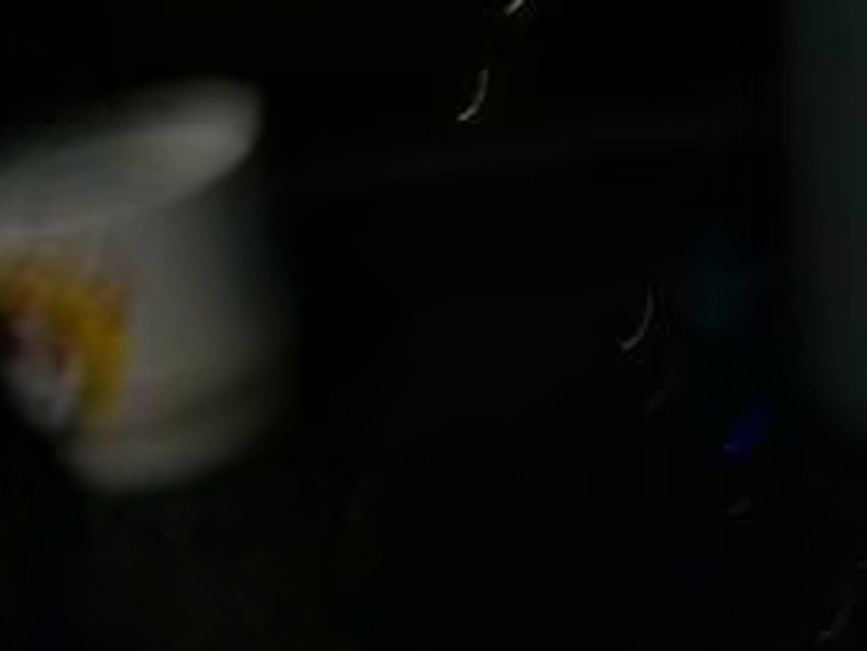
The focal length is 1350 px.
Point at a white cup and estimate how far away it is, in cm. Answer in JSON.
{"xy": [111, 232], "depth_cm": 34.1}
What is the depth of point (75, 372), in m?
0.359
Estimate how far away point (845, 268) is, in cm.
33.0
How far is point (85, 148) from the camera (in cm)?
39.0
